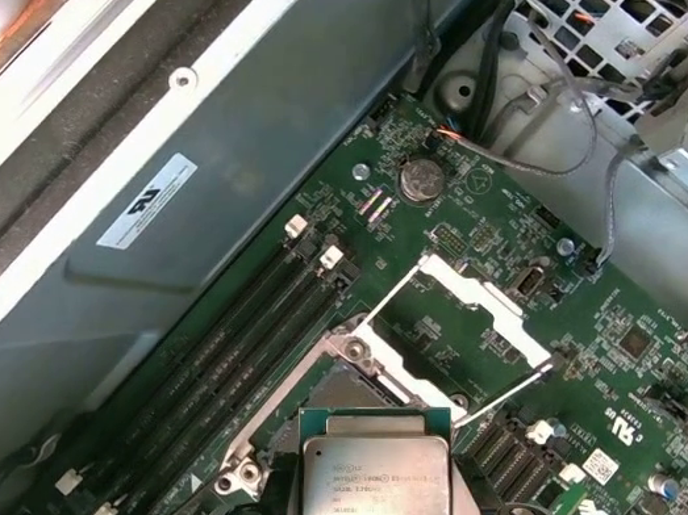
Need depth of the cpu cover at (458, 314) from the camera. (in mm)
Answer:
237mm
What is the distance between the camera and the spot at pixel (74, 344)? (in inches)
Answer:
6.5in
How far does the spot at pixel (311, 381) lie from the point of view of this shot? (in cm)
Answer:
23.3cm
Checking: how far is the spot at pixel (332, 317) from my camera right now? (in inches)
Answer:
9.3in
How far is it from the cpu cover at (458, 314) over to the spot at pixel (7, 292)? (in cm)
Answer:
18.5cm
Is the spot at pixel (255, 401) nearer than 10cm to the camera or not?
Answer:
no
